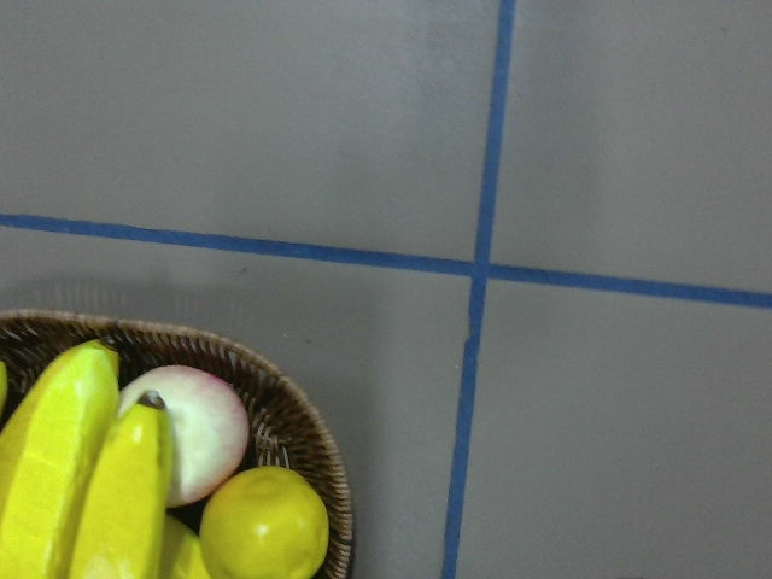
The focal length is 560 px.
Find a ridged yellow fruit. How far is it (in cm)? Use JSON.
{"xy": [124, 506], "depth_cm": 26.6}
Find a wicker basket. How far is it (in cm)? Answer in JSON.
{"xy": [291, 437], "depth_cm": 36.0}
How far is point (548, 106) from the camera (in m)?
0.367
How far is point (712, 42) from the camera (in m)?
0.359
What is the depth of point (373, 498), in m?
0.370
